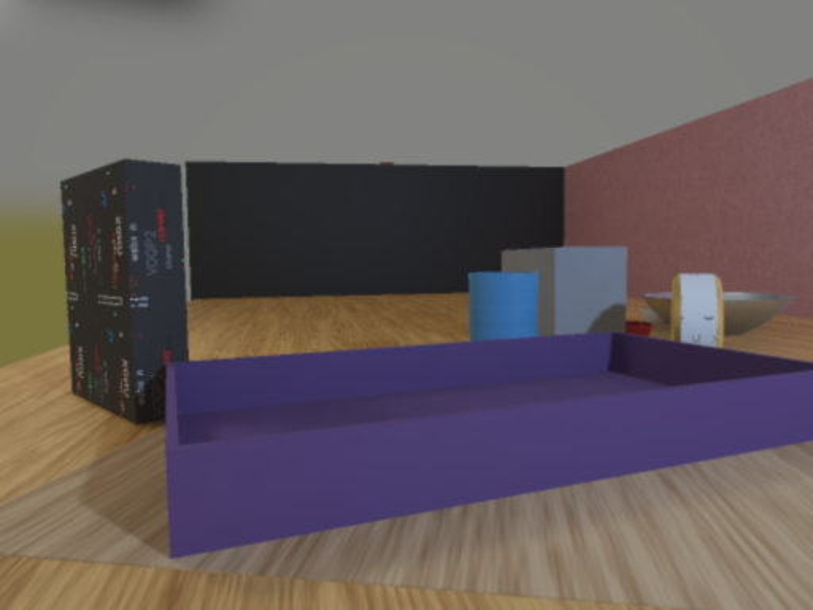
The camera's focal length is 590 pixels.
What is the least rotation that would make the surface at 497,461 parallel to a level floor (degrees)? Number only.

90

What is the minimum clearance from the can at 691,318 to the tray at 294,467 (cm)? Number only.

3

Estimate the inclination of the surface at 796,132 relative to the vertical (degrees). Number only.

0

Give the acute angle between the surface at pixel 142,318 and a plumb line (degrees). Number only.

0

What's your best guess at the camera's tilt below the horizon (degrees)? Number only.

4

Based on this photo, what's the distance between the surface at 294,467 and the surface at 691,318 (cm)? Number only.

37

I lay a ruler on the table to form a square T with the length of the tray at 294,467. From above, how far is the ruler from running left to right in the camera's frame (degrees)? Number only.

68

